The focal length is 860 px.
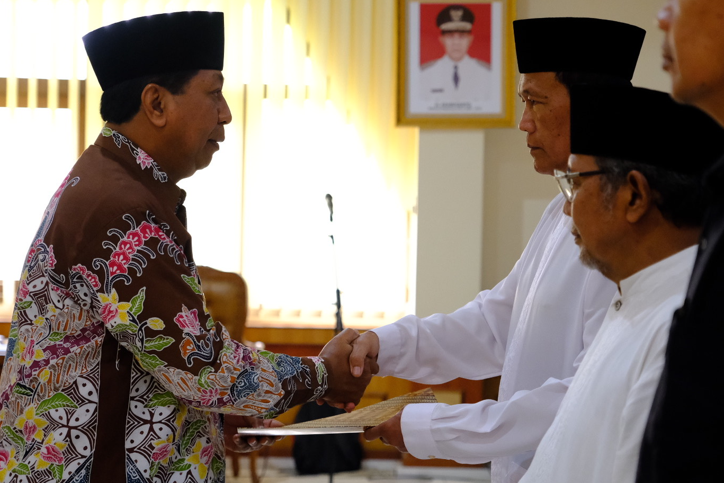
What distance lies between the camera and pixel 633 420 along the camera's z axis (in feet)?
3.41

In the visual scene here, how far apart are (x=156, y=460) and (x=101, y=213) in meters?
0.43

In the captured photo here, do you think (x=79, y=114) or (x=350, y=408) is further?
(x=79, y=114)

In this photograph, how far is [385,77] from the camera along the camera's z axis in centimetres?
566

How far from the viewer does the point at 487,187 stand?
5.50 metres

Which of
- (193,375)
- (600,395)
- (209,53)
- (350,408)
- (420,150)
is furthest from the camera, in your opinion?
(420,150)

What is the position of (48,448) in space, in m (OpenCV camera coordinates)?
(-0.52, 0.34, 1.39)

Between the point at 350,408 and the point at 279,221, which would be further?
the point at 279,221

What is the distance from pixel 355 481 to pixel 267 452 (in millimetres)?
711

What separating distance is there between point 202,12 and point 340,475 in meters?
4.14

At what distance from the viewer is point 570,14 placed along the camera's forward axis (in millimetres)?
5422

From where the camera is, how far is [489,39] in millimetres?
5311

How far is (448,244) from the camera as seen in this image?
5.35 m

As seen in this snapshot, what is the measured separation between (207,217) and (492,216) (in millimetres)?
1895

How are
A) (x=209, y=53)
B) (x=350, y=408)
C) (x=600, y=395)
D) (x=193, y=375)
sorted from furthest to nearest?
(x=350, y=408), (x=209, y=53), (x=193, y=375), (x=600, y=395)

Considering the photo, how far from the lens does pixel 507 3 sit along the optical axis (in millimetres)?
5316

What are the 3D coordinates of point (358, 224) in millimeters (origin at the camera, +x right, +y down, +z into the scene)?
(-21, -114, 5686)

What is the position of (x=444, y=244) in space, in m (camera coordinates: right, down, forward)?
(0.52, 0.02, 5.35)

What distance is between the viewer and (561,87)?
6.12 ft

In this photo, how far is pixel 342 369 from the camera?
1891mm

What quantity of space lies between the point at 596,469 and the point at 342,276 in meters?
4.64

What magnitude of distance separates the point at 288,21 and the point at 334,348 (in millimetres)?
4154
